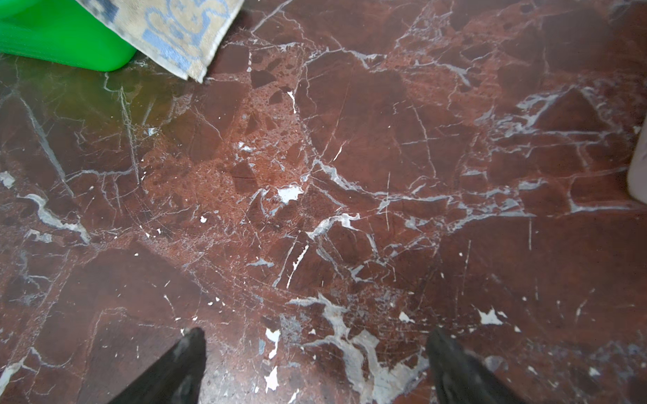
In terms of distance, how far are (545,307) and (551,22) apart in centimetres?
22.8

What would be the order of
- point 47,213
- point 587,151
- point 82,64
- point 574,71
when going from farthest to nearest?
1. point 82,64
2. point 47,213
3. point 574,71
4. point 587,151

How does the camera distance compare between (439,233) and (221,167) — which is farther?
(221,167)

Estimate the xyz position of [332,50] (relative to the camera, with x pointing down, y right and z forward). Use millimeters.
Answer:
(-146, 9, 246)

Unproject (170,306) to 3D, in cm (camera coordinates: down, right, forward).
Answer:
(7.6, -11.9, 17.8)

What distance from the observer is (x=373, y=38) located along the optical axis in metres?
0.243

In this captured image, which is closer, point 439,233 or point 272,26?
point 439,233

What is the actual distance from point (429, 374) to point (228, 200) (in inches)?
7.34

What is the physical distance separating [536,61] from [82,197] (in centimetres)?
43.4

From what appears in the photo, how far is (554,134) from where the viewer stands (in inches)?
7.22

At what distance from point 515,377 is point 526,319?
3.1cm

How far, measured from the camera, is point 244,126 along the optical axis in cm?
22.9

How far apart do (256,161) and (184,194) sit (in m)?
0.073

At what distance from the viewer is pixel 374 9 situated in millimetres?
257

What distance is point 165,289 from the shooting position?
183mm

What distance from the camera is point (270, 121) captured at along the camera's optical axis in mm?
226

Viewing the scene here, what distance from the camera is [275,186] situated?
0.661 ft

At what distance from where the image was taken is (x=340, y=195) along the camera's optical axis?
19.0cm

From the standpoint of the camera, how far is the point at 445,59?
221 mm

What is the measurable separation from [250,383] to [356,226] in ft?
0.404

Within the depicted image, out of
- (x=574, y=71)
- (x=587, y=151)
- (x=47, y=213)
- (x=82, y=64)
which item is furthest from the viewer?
(x=82, y=64)

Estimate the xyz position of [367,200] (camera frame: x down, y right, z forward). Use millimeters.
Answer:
(-1, 33, 186)

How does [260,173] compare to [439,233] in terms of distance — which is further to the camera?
[260,173]
